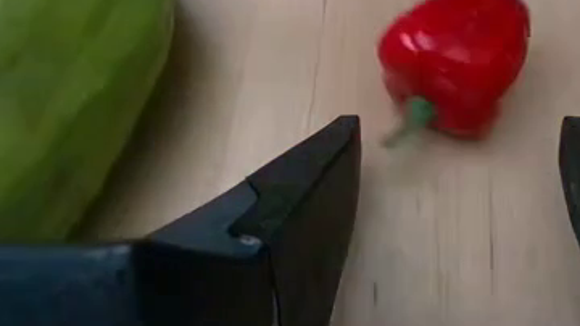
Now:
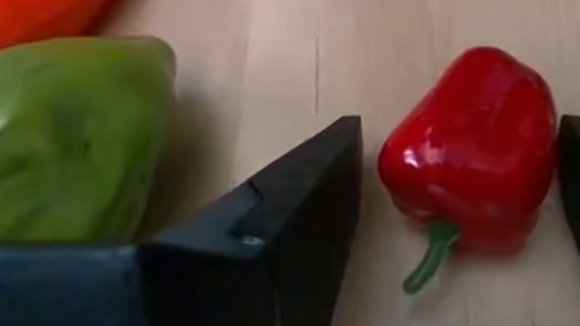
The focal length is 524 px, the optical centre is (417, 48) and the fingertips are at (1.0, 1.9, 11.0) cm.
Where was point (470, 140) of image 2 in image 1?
[456, 37]
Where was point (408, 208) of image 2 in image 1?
[397, 84]
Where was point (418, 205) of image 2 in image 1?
[405, 80]
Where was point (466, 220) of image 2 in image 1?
[443, 98]
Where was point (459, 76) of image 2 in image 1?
out of view
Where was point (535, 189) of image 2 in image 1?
[501, 84]
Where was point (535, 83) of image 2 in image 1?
[517, 4]
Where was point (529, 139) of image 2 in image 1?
[503, 44]
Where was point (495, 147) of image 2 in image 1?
[475, 46]
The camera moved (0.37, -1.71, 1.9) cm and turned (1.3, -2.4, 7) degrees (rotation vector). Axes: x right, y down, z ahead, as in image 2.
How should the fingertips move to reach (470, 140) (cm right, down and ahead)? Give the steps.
In image 1: (456, 37)
Lens distortion: small
Corrected for the turn = (456, 37) rotated by (-1.3, 2.4, -7) degrees = (477, 43)
Shift in y = 43 − 140 = -97 px
Pixels from centre = 43 − 48 = -5 px
Depth = (focal length × move down − pixels from centre × move ahead) ÷ shift = (524 × (-1.71) − (-5) × 1.9) ÷ (-97) = (-896.04 − (-9.5)) ÷ (-97) = -886.54 ÷ (-97) = 9.1 cm
Right of the camera = (x − centre x) × depth ÷ focal length = (470 − 417) × 9.1 ÷ 524 = 0.9 cm
Down from the camera = (y − centre y) × depth ÷ focal length = (140 − 48) × 9.1 ÷ 524 = 1.6 cm
From the fingertips = (right, down, depth) − fingertips = (0.9, 1.6, 9.1) − (1.0, 1.9, 11.0) = (-0.1, -0.3, -1.9) cm
Between the fingers? yes
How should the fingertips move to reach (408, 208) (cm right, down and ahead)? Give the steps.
In image 1: (397, 84)
Lens distortion: small
Corrected for the turn = (397, 84) rotated by (-1.3, 2.4, -7) degrees = (424, 97)
Shift in y = 97 − 208 = -111 px
Pixels from centre = 97 − 48 = 49 px
Depth = (focal length × move down − pixels from centre × move ahead) ÷ shift = (524 × (-1.71) − 49 × 1.9) ÷ (-111) = (-896.04 − 93.1) ÷ (-111) = -989.14 ÷ (-111) = 8.9 cm
Right of the camera = (x − centre x) × depth ÷ focal length = (408 − 417) × 8.9 ÷ 524 = -0.2 cm
Down from the camera = (y − centre y) × depth ÷ focal length = (208 − 48) × 8.9 ÷ 524 = 2.7 cm
From the fingertips = (right, down, depth) − fingertips = (-0.2, 2.7, 8.9) − (1.0, 1.9, 11.0) = (-1.2, 0.8, -2.1) cm
Between the fingers? yes
